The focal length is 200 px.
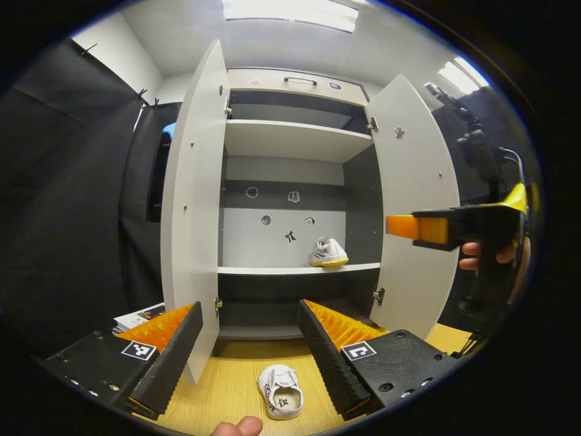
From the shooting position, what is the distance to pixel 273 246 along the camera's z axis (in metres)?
0.70

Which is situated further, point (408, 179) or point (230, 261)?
point (230, 261)

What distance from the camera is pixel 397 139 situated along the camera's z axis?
0.42m

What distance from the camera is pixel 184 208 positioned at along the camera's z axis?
21.3 centimetres

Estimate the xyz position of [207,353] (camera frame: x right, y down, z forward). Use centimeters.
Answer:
(-14.5, 30.5, 26.3)

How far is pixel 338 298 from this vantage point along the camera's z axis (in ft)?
2.23

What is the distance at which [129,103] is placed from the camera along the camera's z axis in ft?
1.96

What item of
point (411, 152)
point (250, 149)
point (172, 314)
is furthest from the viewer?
point (250, 149)

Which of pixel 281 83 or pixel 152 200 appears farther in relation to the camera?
pixel 281 83

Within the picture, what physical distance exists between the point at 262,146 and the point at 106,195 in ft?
2.43

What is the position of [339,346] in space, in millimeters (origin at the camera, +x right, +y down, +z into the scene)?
(31, 78, 81)

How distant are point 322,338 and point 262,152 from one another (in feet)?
2.30

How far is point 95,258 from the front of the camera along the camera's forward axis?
478 millimetres

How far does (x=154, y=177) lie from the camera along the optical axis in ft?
0.65

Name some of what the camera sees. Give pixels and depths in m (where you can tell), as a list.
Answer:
- wooden floor (228, 393)
- white sneaker (282, 399)
- tall grey shoe cabinet (294, 140): 0.585 m

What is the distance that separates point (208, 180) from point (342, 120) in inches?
24.48

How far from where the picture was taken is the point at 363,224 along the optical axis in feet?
2.04

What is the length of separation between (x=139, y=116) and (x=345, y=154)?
1179 mm
